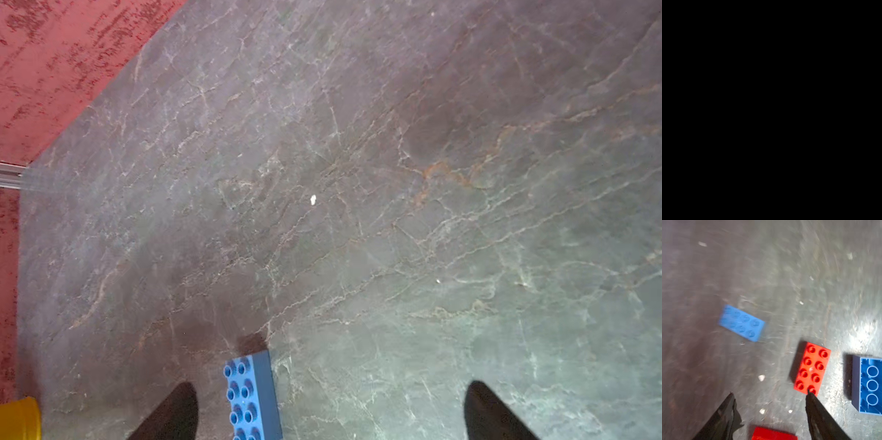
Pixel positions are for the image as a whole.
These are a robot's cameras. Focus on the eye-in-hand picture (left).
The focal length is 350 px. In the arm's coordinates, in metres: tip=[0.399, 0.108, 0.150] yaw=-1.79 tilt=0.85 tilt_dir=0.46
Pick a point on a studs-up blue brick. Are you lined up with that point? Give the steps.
Studs-up blue brick: at (252, 406)
Where the gripper would land if lowered vertically: (464, 334)
Gap right in the image ≈ -0.153 m
Gap up in the image ≈ -0.063 m
Image right, in the arm's axes = (cos(yaw), sin(yaw)) = (cos(-1.79), sin(-1.79)) = (-0.217, -0.976)
Image up, in the arm's axes = (-sin(yaw), cos(yaw)) = (0.976, -0.217)
Move = gap right · image right + gap up · image up = -0.153 · (-0.217, -0.976) + (-0.063) · (0.976, -0.217) = (-0.028, 0.163) m
New position = tip + move = (0.399, 0.108) + (-0.028, 0.163) = (0.371, 0.271) m
Distance to move = √((-0.028)² + 0.163²) = 0.165 m
Lined up (within 0.02 m)? 0.165 ≥ 0.02, so no
